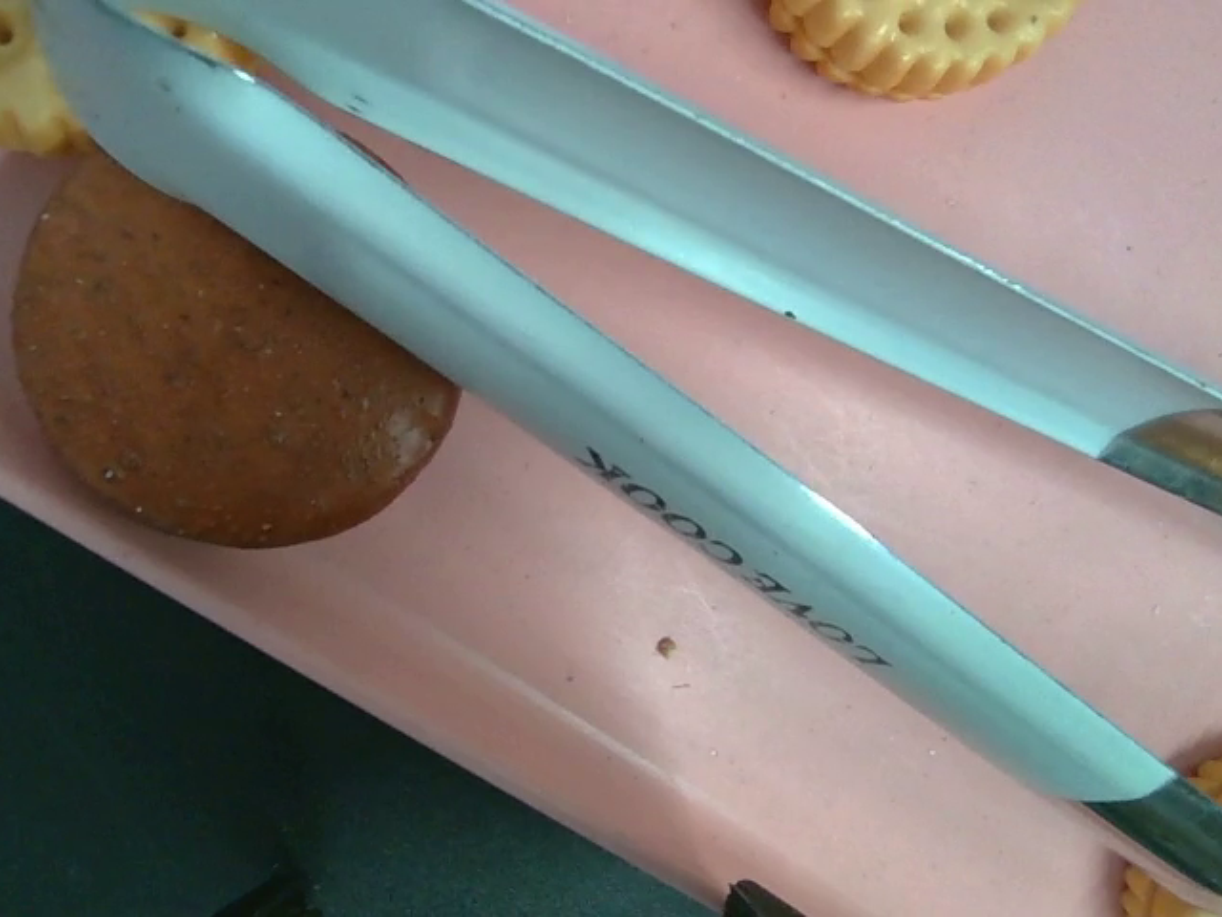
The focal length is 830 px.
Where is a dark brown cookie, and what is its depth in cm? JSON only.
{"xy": [195, 402], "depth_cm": 8.0}
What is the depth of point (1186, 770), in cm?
13.7
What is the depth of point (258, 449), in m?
0.08
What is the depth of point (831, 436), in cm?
11.3
